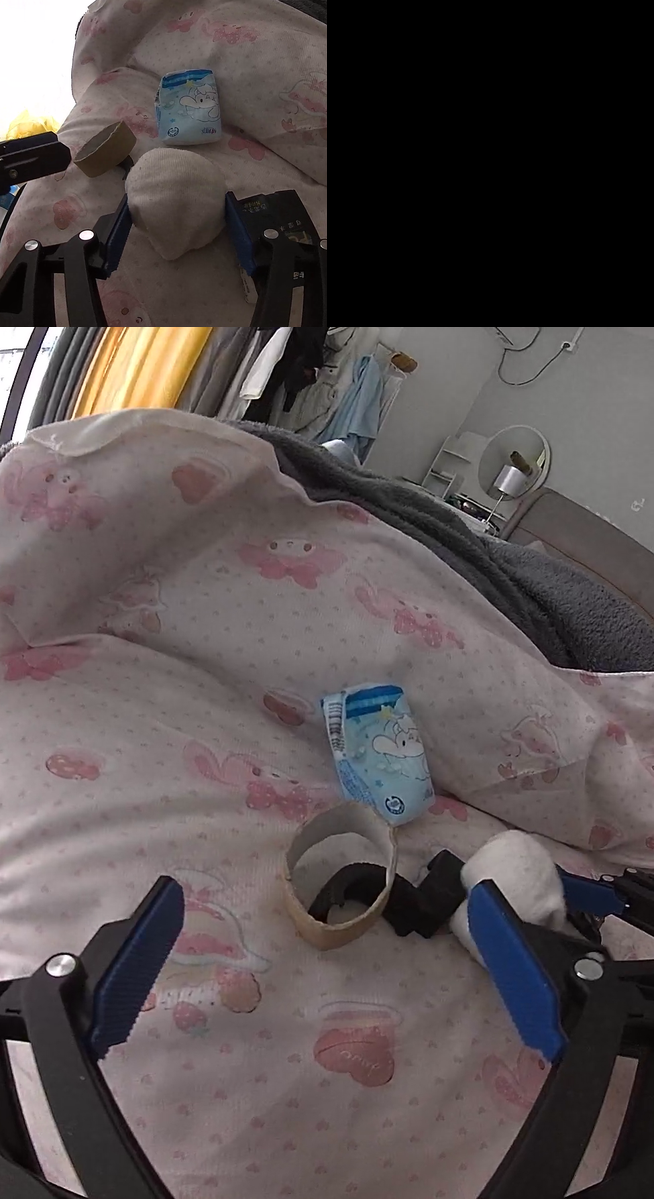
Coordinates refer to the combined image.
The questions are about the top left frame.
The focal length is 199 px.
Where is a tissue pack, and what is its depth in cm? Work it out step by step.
Position in the image: (188, 108)
Endpoints: (155, 111), (218, 104)
Span in the image = √((218 - 155)² + (111 - 104)²) = 63 px
Actual span ≈ 6.2 cm
Distance = focal length · actual span / span in the image = 199 · 6.2 / 63 = 19.6 cm
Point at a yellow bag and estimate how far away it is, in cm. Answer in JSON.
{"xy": [31, 124], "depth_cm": 81.6}
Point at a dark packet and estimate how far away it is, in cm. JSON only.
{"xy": [279, 217], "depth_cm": 11.2}
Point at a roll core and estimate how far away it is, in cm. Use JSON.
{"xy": [105, 153], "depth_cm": 14.9}
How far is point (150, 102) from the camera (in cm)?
24.9
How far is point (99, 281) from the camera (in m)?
0.103
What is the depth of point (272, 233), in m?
0.073
